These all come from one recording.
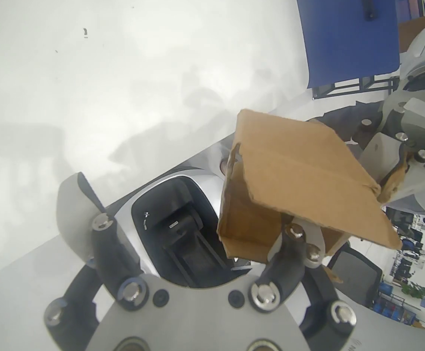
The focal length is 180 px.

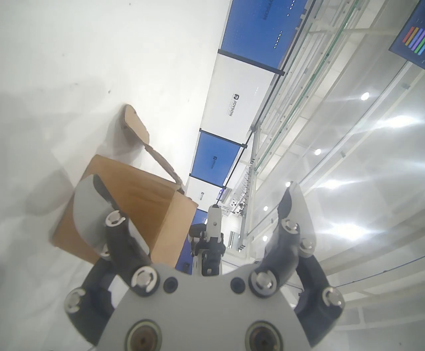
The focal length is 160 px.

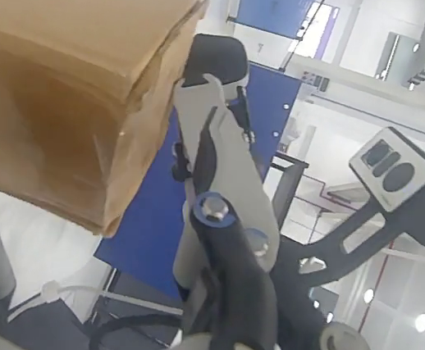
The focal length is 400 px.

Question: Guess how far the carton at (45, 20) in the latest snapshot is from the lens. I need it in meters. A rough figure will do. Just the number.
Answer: 0.11

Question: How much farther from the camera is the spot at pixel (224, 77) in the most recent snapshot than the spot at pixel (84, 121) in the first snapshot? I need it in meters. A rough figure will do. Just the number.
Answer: 0.07

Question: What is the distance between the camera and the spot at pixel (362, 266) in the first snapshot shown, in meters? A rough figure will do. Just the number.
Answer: 1.26

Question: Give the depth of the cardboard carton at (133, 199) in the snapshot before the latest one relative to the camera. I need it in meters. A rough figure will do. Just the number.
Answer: 0.14

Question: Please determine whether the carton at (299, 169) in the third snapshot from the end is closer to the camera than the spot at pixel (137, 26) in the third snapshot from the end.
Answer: Yes

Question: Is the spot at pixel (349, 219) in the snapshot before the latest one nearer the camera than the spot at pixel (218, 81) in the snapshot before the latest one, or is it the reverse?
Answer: spot at pixel (218, 81) in the snapshot before the latest one

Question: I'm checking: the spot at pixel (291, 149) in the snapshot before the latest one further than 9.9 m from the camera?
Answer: No

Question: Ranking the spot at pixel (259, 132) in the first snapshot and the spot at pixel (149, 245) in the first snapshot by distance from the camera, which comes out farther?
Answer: spot at pixel (149, 245) in the first snapshot

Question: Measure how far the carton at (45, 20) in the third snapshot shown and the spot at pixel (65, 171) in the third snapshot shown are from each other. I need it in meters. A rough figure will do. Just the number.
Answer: 0.05

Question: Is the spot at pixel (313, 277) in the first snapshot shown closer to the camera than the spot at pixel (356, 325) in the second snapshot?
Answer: Yes

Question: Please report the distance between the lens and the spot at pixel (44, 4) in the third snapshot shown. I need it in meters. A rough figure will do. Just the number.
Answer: 0.12

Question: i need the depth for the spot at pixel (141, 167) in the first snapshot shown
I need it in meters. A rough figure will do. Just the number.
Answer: 0.27

